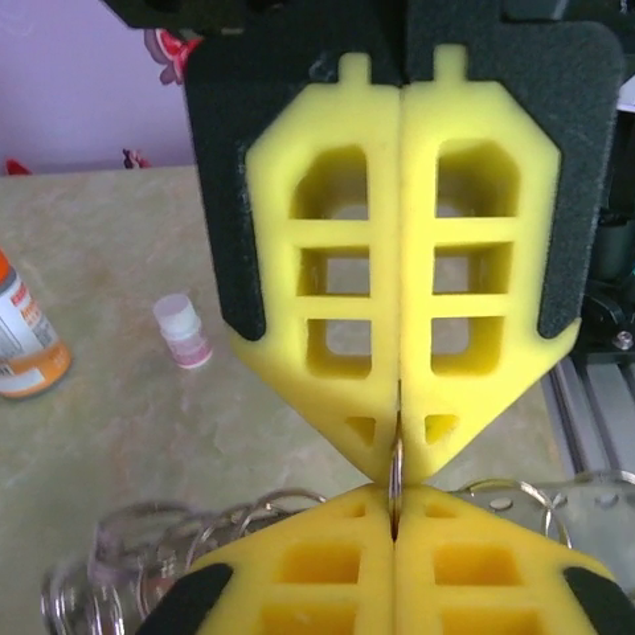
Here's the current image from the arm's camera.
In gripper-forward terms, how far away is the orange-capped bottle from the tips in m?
Close to 0.219m.
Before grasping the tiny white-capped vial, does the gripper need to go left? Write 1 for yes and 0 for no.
1
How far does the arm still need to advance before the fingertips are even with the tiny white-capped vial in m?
0.243m more.
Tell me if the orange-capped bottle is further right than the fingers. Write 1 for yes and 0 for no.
0
